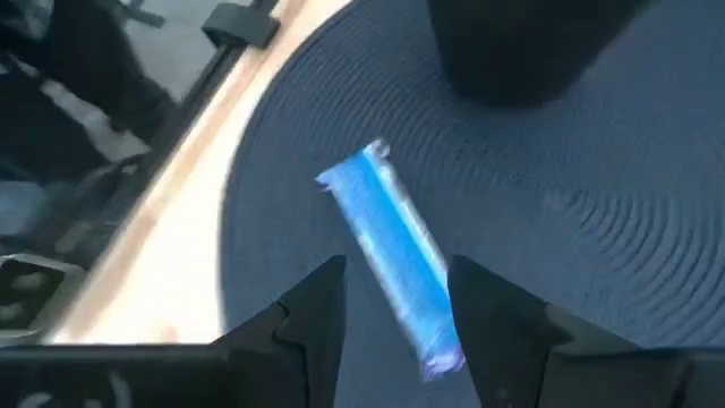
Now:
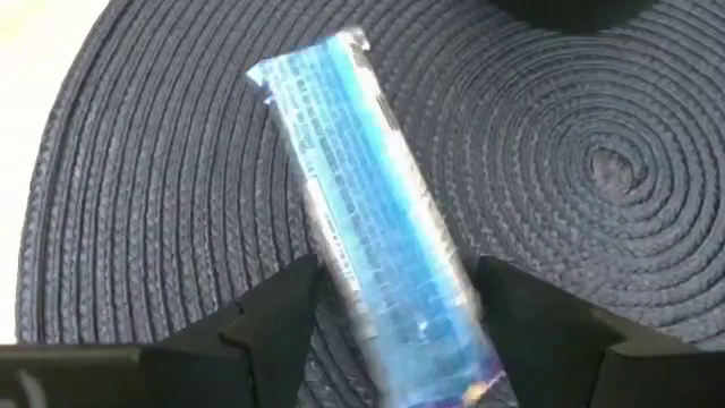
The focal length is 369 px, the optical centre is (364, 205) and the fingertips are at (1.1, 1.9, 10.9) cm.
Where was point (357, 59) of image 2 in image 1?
[379, 161]
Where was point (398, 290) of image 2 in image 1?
[415, 290]
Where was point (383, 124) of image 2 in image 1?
[397, 198]
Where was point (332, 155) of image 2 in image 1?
[372, 218]
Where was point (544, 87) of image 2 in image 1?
[505, 152]
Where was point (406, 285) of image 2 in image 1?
[419, 286]
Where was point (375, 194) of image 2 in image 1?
[398, 237]
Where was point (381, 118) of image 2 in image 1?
[395, 195]
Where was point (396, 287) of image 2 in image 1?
[414, 288]
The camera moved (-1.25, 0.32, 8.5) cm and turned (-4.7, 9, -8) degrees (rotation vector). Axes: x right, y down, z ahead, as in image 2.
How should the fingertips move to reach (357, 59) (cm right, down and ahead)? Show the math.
Same point in image 1: (379, 161)
Lens distortion: small
Without the rotation = (379, 161) rotated by (4.7, -9, 8) degrees = (329, 128)
Shift in y = 128 - 59 = 69 px
Pixels from centre = 128 - 205 = -77 px
Depth = (focal length * move down - pixels from centre * move ahead) / shift = (369 * 0.32 - (-77) * 8.5) / 69 = (118.08 - (-654.5)) / 69 = 772.58 / 69 = 11.2 cm
Right of the camera = (x - centre x) * depth / focal length = (357 - 364) * 11.2 / 369 = -0.2 cm
Down from the camera = (y - centre y) * depth / focal length = (59 - 205) * 11.2 / 369 = -4.4 cm
From the fingertips = (right, down, depth) - fingertips = (-0.2, -4.4, 11.2) - (1.1, 1.9, 10.9) = (-1.3, -6.3, 0.3) cm
Would closing now pinch that exact spot? no
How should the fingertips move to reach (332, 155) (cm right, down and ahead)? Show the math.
Same point in image 1: (372, 218)
Lens distortion: small
Without the rotation = (372, 218) rotated by (4.7, -9, 8) degrees = (314, 185)
Shift in y = 185 - 155 = 30 px
Pixels from centre = 185 - 205 = -20 px
Depth = (focal length * move down - pixels from centre * move ahead) / shift = (369 * 0.32 - (-20) * 8.5) / 30 = (118.08 - (-170)) / 30 = 288.08 / 30 = 9.6 cm
Right of the camera = (x - centre x) * depth / focal length = (332 - 364) * 9.6 / 369 = -0.8 cm
Down from the camera = (y - centre y) * depth / focal length = (155 - 205) * 9.6 / 369 = -1.3 cm
From the fingertips = (right, down, depth) - fingertips = (-0.8, -1.3, 9.6) - (1.1, 1.9, 10.9) = (-1.9, -3.2, -1.3) cm
Would closing now pinch that exact spot? no
